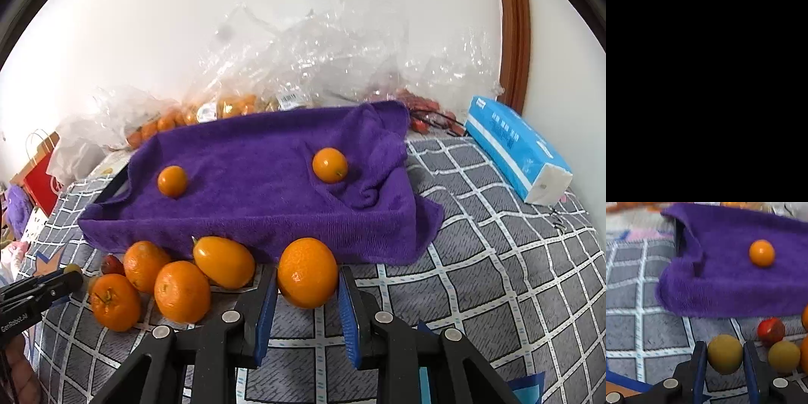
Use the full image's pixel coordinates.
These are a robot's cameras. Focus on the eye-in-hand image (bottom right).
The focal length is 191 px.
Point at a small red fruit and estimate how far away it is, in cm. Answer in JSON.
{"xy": [770, 327], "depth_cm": 15.2}
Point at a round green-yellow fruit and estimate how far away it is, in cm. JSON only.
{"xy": [724, 353], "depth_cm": 10.8}
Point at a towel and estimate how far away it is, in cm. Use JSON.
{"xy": [758, 275], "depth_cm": 22.3}
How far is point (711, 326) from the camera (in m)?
0.163
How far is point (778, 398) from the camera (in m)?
0.070
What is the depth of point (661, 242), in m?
0.237
